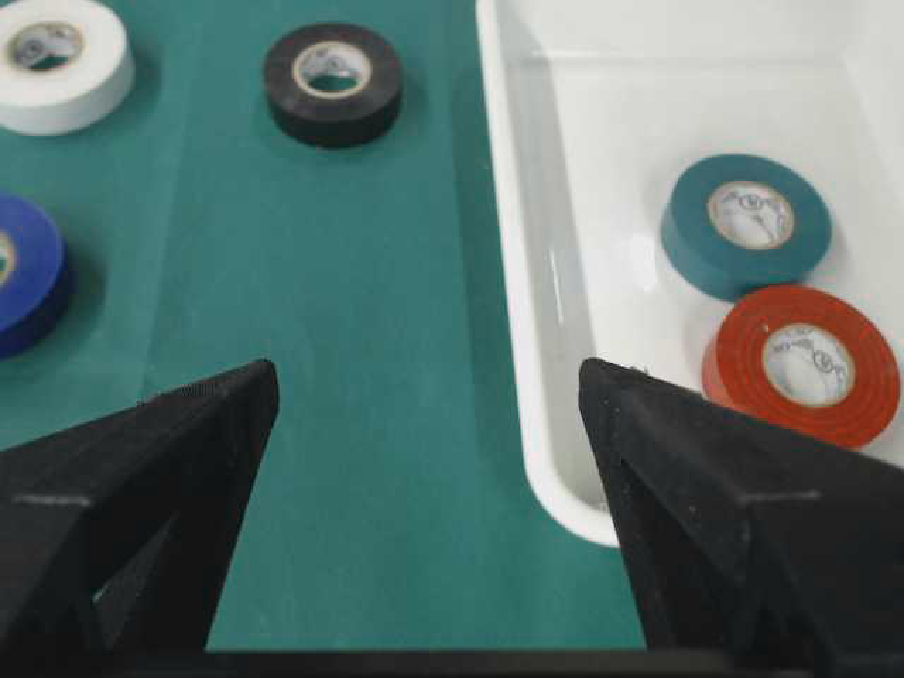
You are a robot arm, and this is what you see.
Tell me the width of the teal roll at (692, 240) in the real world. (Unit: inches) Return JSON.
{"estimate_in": 2.9}
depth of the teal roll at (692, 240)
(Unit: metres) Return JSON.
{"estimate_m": 0.392}
